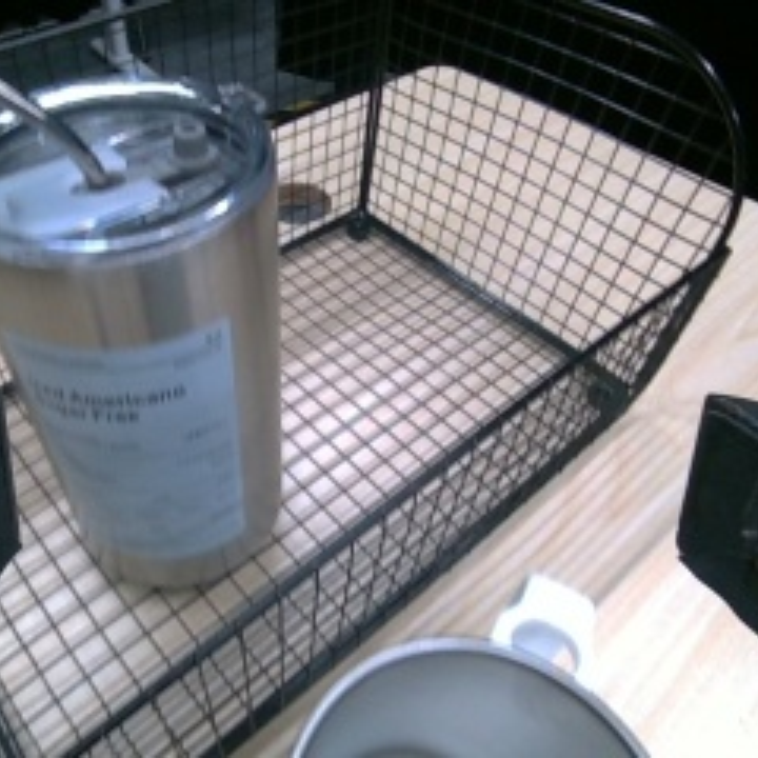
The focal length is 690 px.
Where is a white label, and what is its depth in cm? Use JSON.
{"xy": [134, 405], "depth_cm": 18.3}
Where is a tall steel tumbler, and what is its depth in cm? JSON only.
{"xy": [124, 273], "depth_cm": 15.1}
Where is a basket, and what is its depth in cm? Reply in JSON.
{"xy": [500, 317], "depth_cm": 38.7}
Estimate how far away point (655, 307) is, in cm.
25.0
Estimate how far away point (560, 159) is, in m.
0.516
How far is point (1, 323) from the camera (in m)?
0.173
